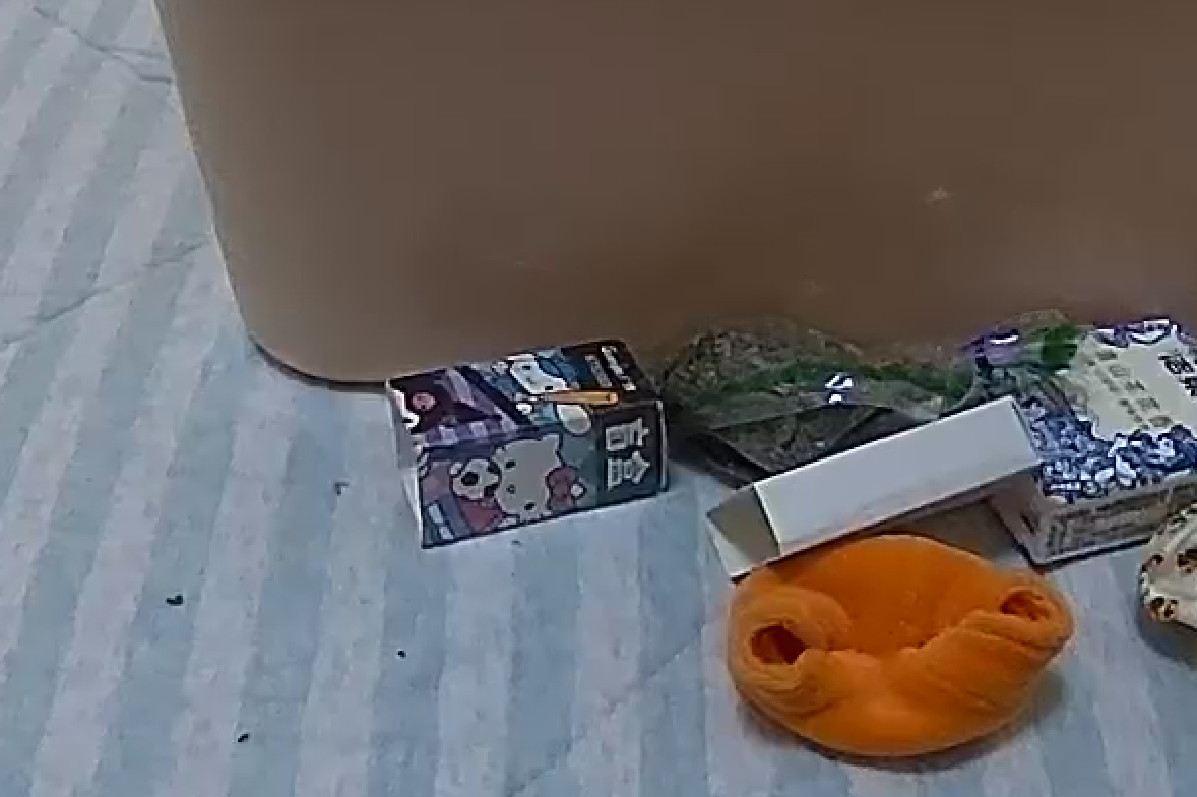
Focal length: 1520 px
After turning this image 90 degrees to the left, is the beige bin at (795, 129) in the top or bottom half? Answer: Top
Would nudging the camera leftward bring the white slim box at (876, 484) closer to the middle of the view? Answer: No
